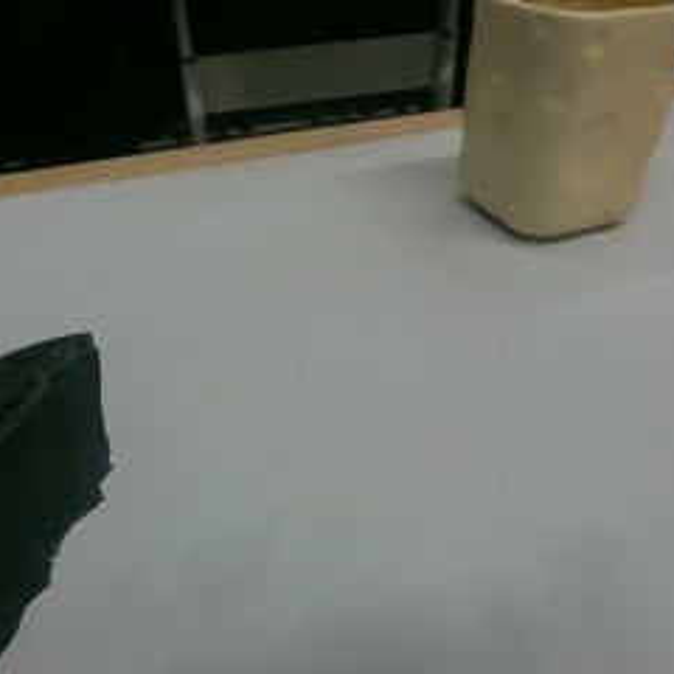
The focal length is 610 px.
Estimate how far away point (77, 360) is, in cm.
8.2
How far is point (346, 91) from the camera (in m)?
1.784
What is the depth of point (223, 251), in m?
0.315
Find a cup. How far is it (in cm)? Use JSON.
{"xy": [574, 60], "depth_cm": 26.3}
